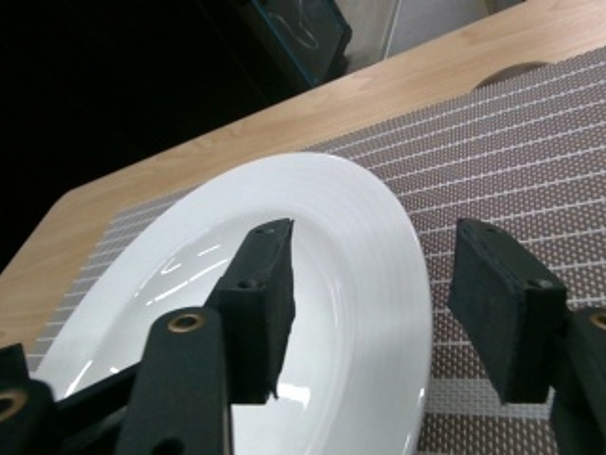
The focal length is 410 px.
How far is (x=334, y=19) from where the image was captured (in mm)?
1788

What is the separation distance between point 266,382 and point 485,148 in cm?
15.5

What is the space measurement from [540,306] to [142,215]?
13.94 inches

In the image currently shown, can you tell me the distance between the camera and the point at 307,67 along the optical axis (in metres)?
1.547

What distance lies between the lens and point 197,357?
0.201 feet

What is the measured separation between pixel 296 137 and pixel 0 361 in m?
0.209

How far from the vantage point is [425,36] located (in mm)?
1558

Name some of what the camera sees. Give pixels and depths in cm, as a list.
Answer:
- mat (603, 171): 14.2 cm

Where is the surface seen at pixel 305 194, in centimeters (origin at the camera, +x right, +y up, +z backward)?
(0.2, 1.5, -18.5)

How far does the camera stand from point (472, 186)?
174mm

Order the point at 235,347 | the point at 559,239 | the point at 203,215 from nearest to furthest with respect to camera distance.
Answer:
the point at 235,347
the point at 559,239
the point at 203,215

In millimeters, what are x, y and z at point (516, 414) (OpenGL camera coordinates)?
(63, -55, -115)

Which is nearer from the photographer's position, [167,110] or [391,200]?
[391,200]

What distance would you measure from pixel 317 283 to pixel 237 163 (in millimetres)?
171

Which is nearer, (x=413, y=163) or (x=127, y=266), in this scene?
(x=413, y=163)

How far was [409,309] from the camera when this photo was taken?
0.116 meters

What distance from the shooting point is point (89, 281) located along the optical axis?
34.7cm

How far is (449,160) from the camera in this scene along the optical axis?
7.56 inches
